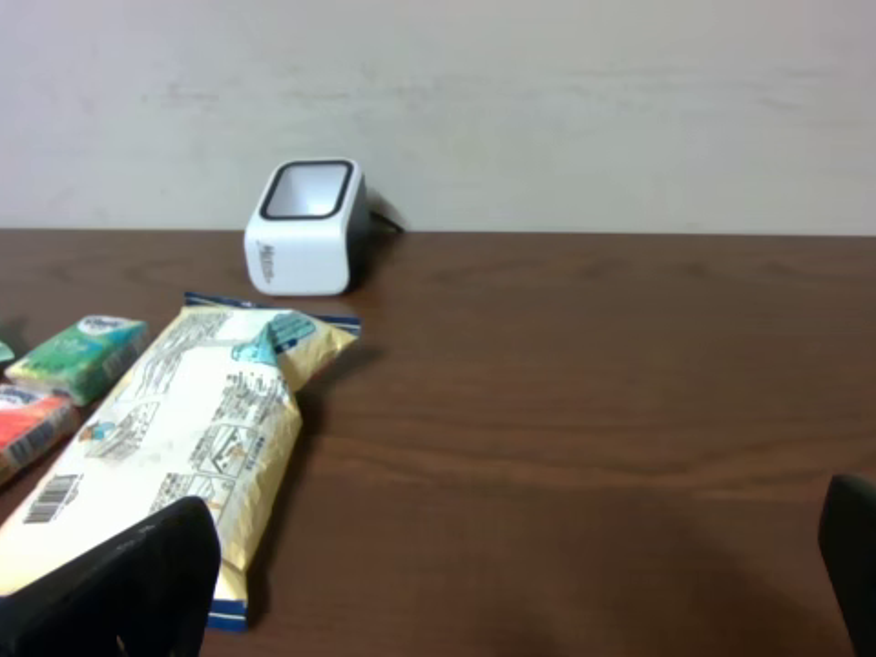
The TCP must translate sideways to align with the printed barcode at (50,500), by 217 millimeters to the left.
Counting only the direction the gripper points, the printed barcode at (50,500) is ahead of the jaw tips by 145 millimeters.
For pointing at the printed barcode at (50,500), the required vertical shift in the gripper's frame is down.
